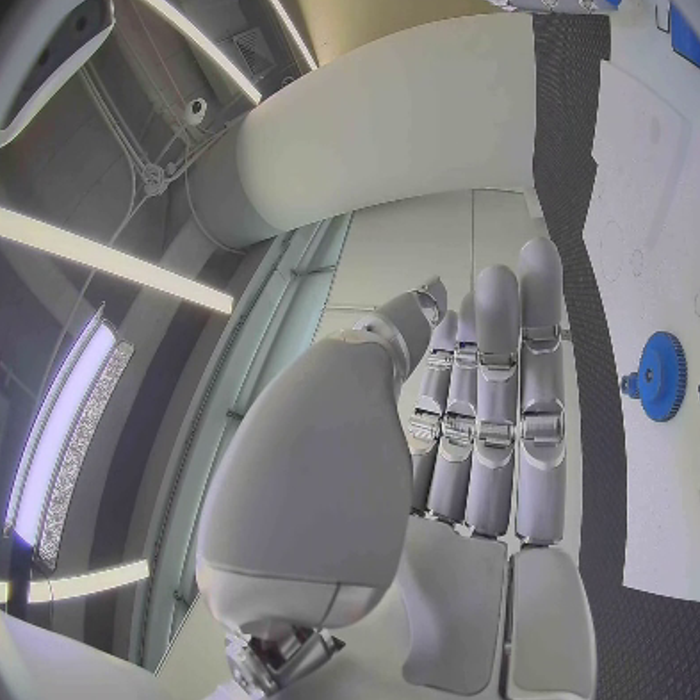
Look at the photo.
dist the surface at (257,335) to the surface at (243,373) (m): 0.278
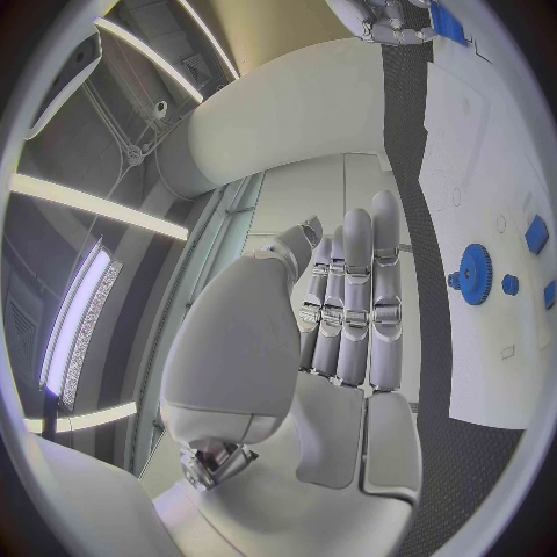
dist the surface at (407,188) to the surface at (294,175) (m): 1.361
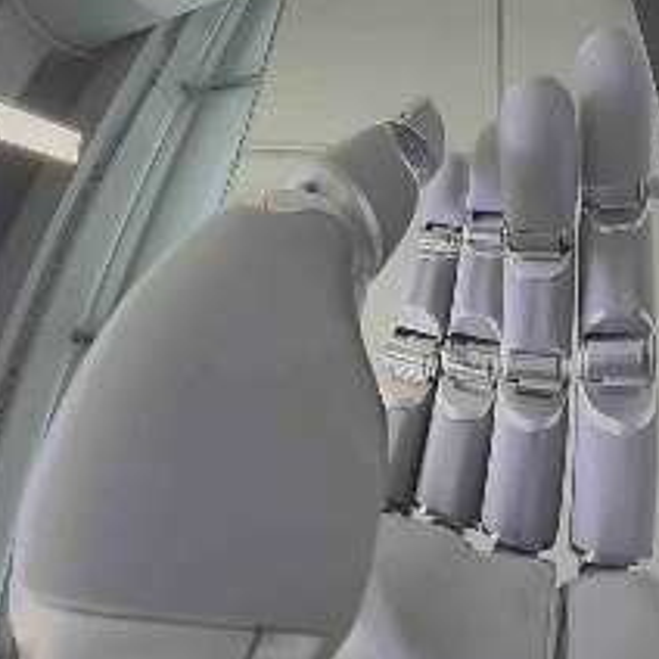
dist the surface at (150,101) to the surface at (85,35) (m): 0.417
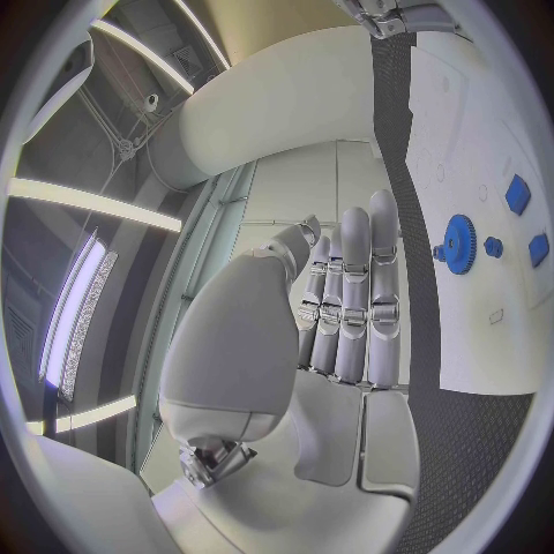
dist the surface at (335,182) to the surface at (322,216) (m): 0.322
